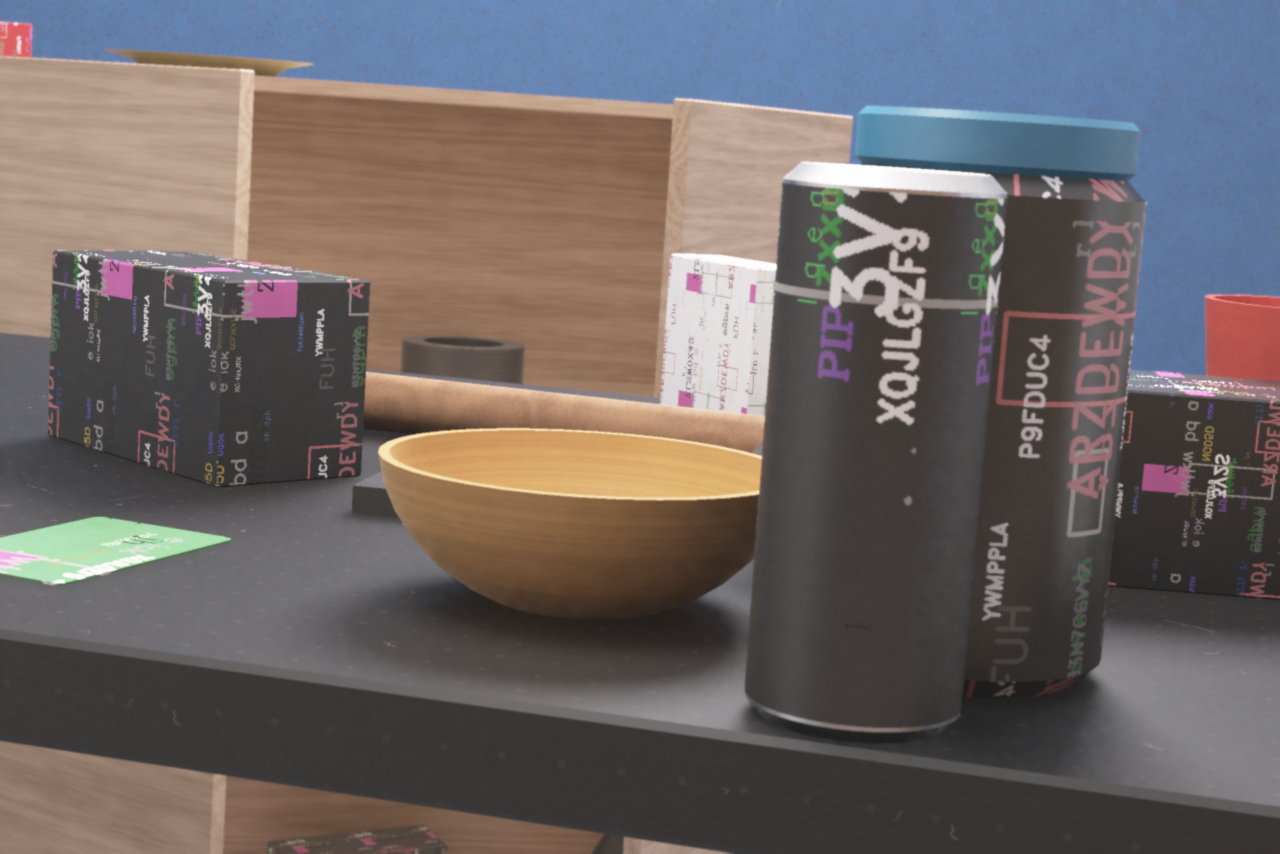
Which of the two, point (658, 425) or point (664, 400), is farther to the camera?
point (664, 400)

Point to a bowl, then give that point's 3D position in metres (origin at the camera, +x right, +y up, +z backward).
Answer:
(573, 532), at (-0.018, -0.028, -0.568)

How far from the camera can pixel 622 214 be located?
2.137 m

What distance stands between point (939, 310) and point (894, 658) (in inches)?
3.21

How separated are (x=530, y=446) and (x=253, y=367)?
0.475ft

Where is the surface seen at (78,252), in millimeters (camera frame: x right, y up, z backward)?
(-225, 70, -846)

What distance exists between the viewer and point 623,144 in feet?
6.978

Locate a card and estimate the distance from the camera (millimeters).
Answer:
(94, 549), 649 millimeters

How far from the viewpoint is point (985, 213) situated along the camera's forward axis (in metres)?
0.484

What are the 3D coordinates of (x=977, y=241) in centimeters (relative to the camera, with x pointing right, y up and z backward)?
(7.7, 4.2, -48.4)

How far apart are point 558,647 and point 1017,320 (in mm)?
151

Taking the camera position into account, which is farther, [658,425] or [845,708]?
[658,425]

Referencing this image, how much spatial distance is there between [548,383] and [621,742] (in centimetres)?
161.6

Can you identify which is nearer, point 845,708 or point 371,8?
point 845,708

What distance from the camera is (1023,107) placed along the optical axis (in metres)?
3.634

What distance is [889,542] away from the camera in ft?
1.597

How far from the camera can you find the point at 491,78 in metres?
3.467

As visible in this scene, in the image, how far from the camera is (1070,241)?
526 mm

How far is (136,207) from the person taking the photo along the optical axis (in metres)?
1.583
